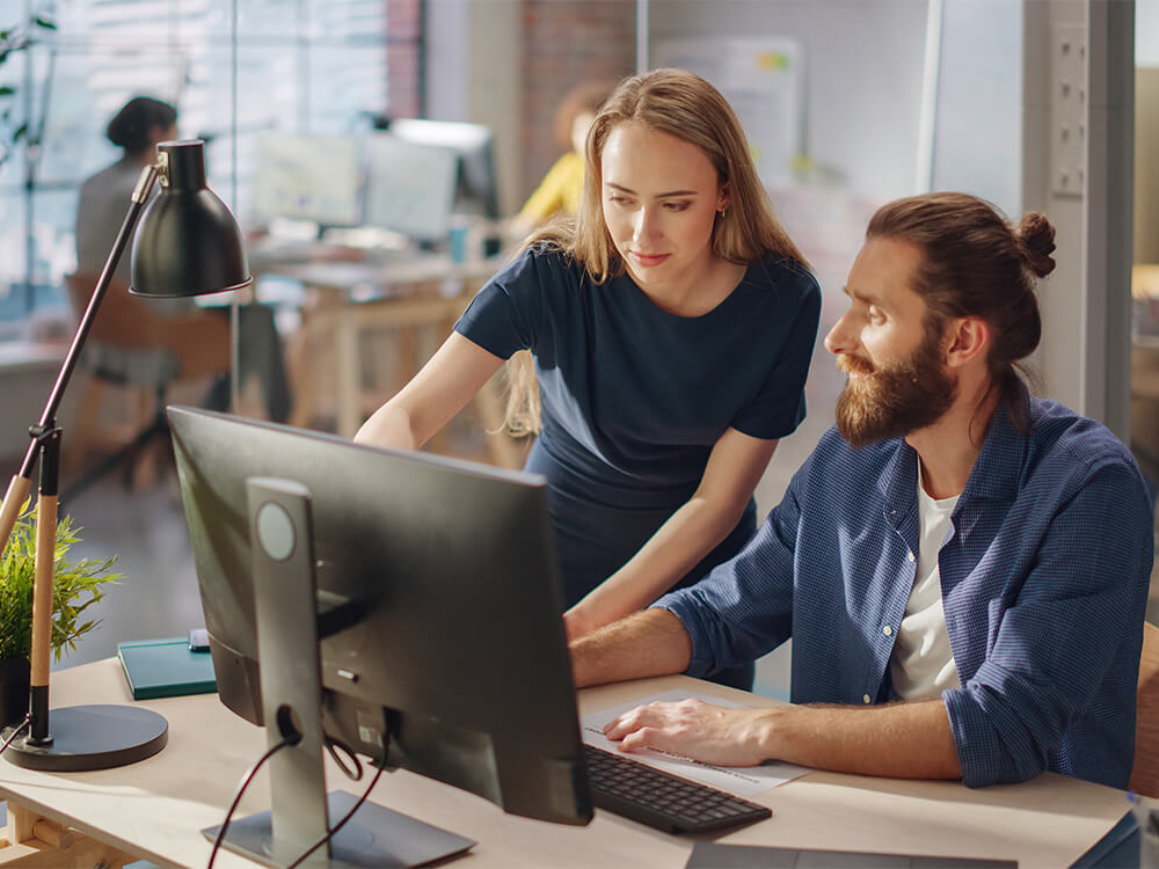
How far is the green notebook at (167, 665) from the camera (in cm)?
190.1
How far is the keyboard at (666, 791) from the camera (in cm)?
150.3
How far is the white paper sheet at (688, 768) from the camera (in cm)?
160.3
